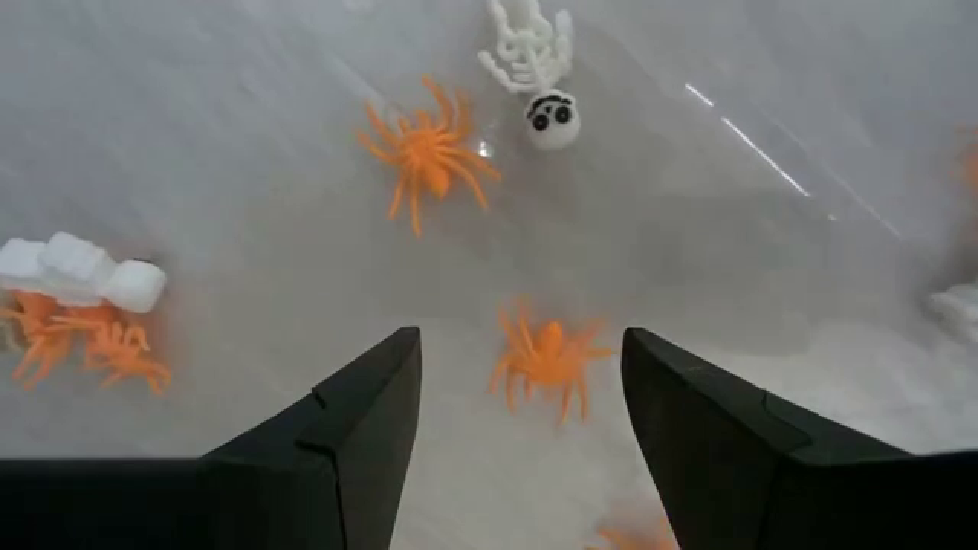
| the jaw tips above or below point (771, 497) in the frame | above |
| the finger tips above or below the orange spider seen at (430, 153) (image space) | below |
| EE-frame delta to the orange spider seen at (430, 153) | 2.3cm left, 4.1cm up, 1.9cm forward |
